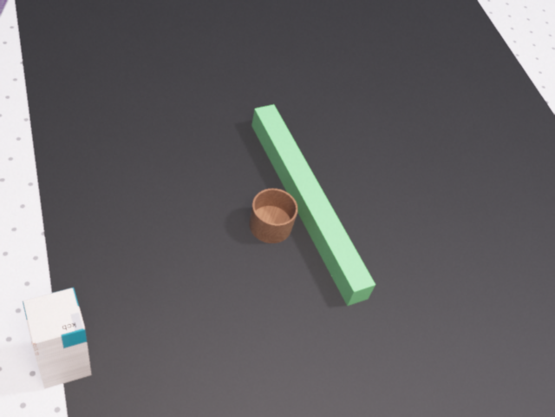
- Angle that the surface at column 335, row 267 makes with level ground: 89 degrees
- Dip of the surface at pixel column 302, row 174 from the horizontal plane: 0 degrees
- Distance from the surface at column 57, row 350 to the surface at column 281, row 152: 9in
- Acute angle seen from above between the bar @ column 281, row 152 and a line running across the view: 66 degrees
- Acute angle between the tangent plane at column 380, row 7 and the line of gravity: 90 degrees
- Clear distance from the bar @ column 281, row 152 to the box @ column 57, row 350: 7in
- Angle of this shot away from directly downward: 37 degrees
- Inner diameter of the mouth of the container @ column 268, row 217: 1in
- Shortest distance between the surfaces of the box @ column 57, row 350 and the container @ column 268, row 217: 5in
